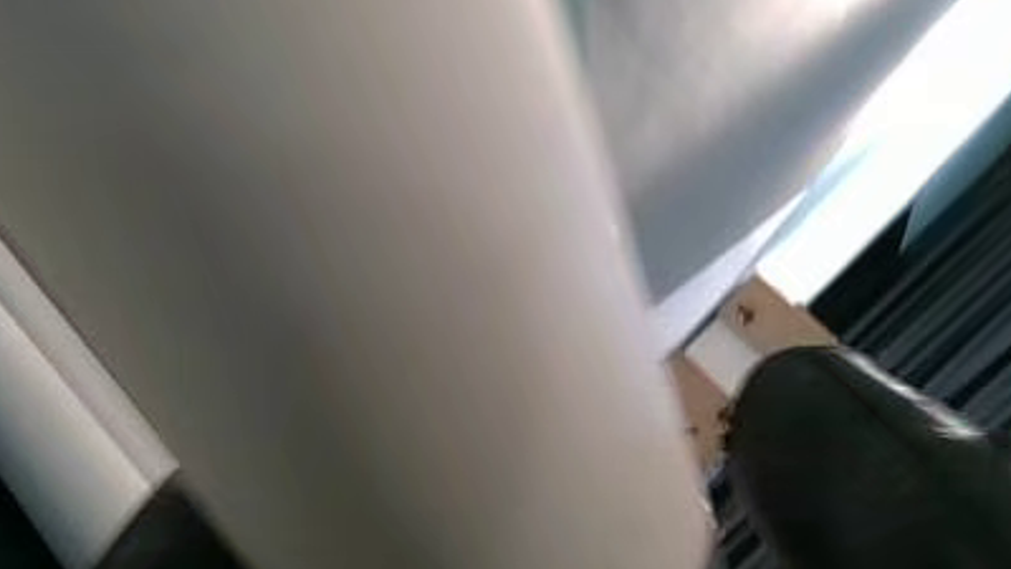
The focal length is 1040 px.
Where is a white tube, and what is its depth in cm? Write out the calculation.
Location: (438, 355)
Endpoints: (120, 379), (572, 58)
Apparent size = √((572 - 120)² + (379 - 58)²) = 554 px
True size ≈ 3.2 cm
Distance from the camera = focal length · true size / apparent size = 1040 · 3.2 / 554 = 6.0 cm
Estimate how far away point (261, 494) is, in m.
0.061
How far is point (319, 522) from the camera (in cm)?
6.1
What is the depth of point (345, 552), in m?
0.063
